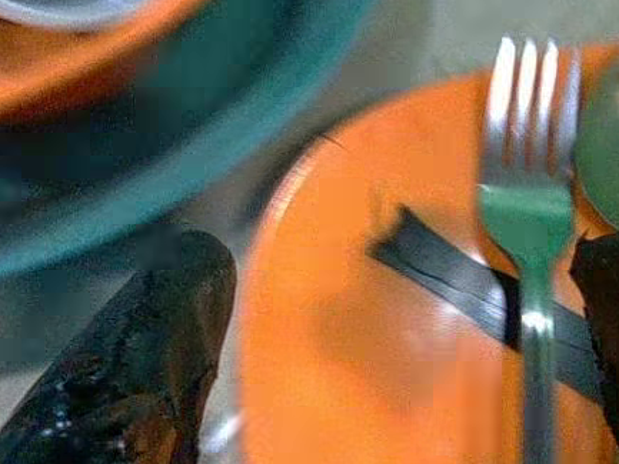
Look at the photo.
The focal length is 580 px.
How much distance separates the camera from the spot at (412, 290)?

14.4 centimetres

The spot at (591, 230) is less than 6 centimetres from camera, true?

No

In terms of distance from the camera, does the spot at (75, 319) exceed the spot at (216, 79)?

No

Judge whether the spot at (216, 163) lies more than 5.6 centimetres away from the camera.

Yes

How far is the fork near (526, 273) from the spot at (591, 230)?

2.2 centimetres

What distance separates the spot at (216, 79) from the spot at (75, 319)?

7.8 centimetres

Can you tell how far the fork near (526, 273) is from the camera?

14.1 centimetres

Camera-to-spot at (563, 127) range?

15.2 centimetres

